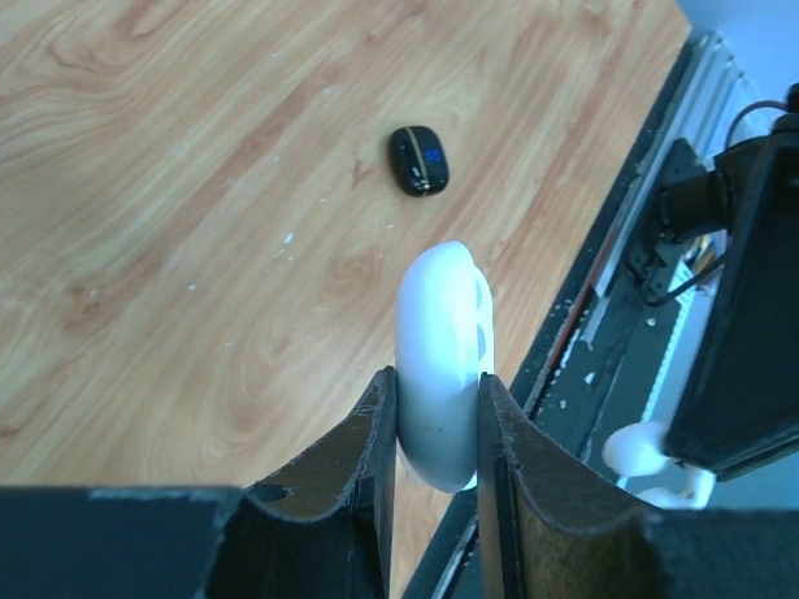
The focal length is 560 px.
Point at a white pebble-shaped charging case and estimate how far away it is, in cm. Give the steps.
Pixel: (444, 295)
Edges: (444, 243), (444, 490)
Size in pixels = 490 - 243 = 247 px
True size ~ 6.4 cm
Depth = focal length * true size / size in pixels = 560 * 6.4 / 247 = 14.5 cm
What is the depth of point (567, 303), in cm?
52.2
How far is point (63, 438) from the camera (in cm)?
29.2
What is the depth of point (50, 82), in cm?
30.7
